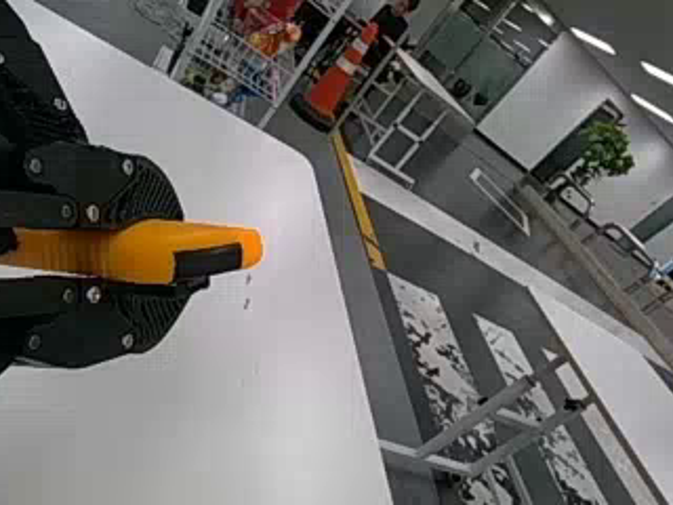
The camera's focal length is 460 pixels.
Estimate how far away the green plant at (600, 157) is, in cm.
710.3
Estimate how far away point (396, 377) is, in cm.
184.1
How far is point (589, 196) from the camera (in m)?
7.072
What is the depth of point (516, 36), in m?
6.485
